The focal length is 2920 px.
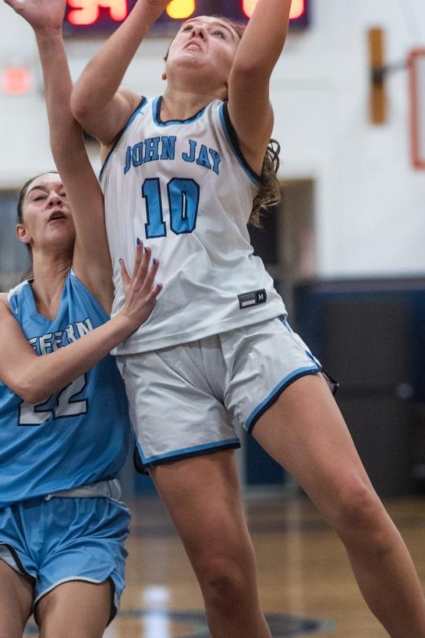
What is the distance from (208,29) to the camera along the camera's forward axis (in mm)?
6927

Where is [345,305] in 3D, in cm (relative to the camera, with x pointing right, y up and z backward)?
(123, 12, -2705)

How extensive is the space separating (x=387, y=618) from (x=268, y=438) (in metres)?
0.48

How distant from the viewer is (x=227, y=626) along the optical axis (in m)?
6.60

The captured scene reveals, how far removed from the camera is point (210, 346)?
6563 mm

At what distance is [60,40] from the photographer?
6.84 meters

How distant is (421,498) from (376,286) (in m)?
2.03

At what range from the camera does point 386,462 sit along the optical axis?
27.2 metres

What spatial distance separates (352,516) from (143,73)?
2091 centimetres

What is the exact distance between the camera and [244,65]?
6437mm

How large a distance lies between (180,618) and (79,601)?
8.58m

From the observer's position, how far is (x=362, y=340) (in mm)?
27096

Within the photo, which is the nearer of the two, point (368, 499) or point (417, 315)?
point (368, 499)

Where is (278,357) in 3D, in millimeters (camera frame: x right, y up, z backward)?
(147, -85, -6497)

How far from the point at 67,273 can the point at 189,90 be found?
0.54 m

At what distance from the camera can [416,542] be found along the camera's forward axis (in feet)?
66.1

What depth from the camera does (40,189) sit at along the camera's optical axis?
7152 mm

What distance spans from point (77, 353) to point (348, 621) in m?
8.10

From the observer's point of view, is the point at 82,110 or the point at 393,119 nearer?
the point at 82,110

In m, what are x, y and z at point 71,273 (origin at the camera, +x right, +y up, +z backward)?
(-0.34, 0.11, -6.96)
